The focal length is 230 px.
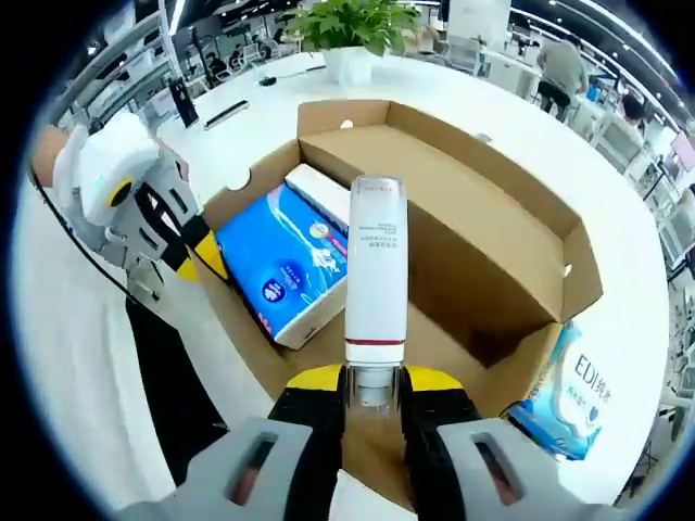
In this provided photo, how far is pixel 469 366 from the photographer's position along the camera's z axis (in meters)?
0.178

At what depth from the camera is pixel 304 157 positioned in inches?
8.66

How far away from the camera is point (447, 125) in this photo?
0.756 ft

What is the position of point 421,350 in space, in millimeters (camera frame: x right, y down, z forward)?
(50, 75, 188)

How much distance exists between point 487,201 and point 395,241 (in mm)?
144

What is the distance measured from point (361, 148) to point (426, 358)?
8.16 inches

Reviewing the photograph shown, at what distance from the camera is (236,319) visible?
147mm

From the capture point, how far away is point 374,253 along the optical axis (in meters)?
0.103

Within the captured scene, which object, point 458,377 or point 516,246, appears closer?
point 516,246

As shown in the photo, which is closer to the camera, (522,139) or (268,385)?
(268,385)

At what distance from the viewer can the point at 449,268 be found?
0.169 m

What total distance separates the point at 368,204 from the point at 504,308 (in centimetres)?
12.6

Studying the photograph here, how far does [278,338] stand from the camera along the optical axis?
0.487 ft

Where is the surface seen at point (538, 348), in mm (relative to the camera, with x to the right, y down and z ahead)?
(114, 55, 112)

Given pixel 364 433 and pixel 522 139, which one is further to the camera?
pixel 522 139

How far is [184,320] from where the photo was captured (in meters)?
0.206

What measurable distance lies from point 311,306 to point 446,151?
9.51 inches

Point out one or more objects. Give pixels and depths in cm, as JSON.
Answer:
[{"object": "open cardboard box", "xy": [478, 233], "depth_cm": 14.8}]
